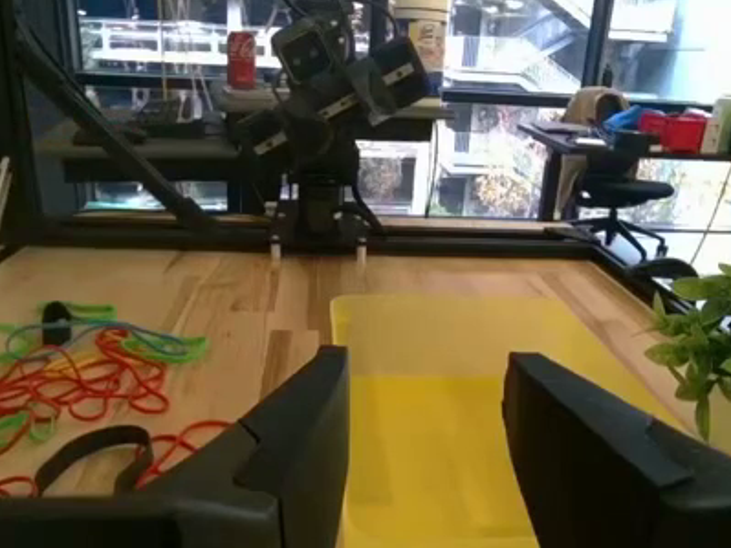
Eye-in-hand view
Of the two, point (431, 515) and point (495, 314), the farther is point (495, 314).
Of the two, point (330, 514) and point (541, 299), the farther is point (541, 299).
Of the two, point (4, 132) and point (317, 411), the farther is point (4, 132).
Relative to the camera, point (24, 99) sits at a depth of 65.8 cm.
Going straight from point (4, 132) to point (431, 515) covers 62.8 cm.
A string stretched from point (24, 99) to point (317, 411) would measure 72.1 cm.
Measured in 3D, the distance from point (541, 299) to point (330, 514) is 42.1 cm.
